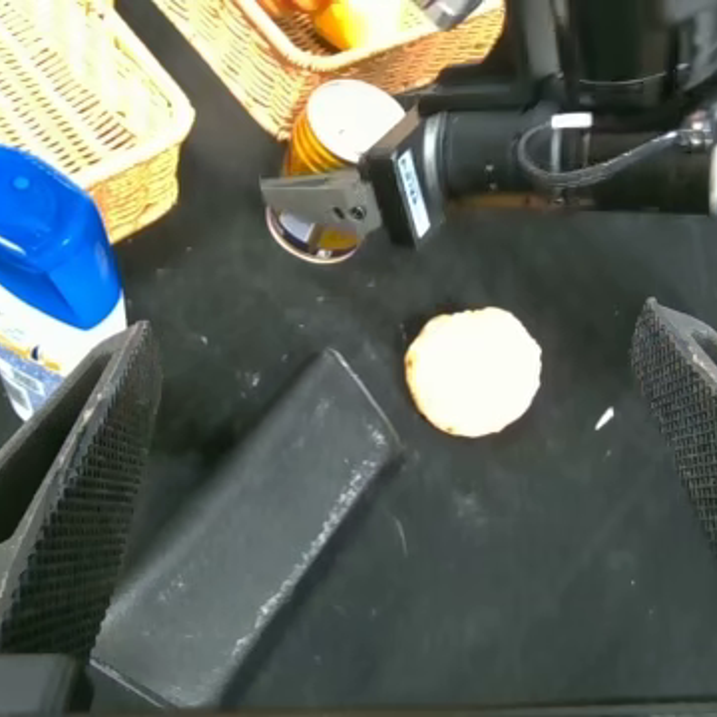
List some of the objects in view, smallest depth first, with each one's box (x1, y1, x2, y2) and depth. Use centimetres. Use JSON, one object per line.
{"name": "round beige cookie", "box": [404, 307, 542, 438], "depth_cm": 35.9}
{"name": "wicker basket", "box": [153, 0, 502, 139], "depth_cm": 39.6}

